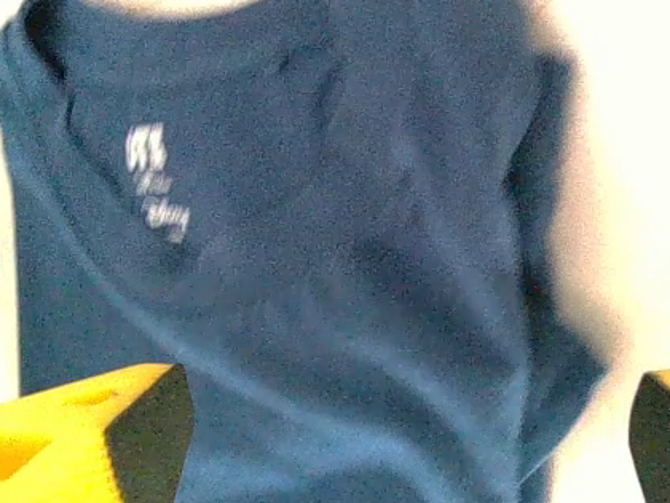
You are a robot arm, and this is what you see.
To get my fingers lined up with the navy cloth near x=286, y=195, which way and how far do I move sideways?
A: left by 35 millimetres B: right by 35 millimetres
A
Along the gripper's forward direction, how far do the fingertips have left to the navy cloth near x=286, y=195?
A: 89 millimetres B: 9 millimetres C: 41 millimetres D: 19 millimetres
A
